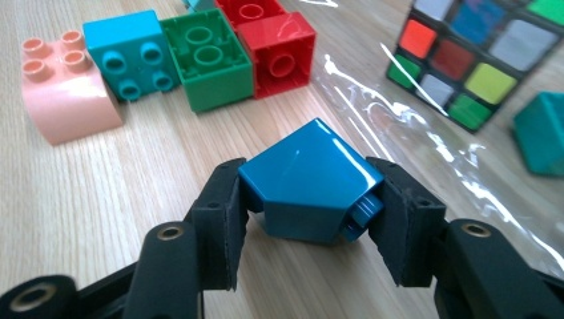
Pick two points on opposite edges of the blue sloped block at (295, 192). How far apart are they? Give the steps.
Physical span ≈ 3.4 cm
Edge pixels: (265, 227), (342, 139)
Span in the image = sqrt((342 - 265)^2 + (227 - 139)^2) = 117 px
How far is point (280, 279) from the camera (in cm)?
10.5
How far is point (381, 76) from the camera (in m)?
0.161
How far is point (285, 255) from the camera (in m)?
0.109
